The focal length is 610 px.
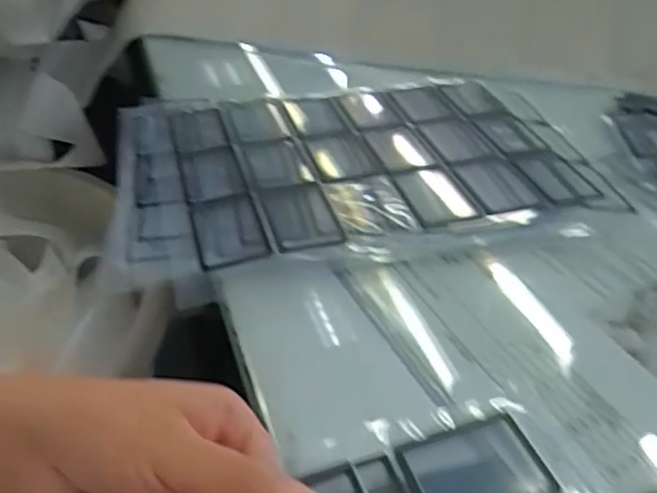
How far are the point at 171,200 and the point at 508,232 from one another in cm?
22.2

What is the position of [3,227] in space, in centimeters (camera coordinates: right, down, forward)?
(-45.4, -2.7, 84.5)

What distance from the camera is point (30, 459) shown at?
0.243 metres

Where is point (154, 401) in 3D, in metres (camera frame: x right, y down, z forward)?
(-0.073, 0.065, 0.254)

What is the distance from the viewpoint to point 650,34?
0.567 meters

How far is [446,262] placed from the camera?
0.367m

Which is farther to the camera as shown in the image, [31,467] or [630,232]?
[630,232]

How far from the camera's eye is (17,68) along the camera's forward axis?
2.629 feet

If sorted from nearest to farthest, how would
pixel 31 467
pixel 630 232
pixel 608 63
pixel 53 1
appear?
1. pixel 31 467
2. pixel 630 232
3. pixel 608 63
4. pixel 53 1

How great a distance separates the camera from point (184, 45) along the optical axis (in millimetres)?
659

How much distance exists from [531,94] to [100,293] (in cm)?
61.4

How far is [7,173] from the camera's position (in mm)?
818

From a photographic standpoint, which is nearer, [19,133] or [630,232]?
[630,232]

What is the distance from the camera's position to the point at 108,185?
2.636ft

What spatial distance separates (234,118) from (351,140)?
94 mm

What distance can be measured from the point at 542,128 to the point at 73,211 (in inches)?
24.49

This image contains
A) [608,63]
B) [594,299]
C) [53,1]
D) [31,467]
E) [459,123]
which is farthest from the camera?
[53,1]

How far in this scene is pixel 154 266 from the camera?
365 mm

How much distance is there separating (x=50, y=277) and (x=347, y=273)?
0.618 metres

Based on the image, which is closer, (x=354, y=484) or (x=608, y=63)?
(x=354, y=484)

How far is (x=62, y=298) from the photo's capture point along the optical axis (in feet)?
2.799

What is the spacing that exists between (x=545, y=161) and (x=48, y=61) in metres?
0.729

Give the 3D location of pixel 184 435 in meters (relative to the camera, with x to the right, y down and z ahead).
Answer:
(-0.059, 0.077, 0.246)
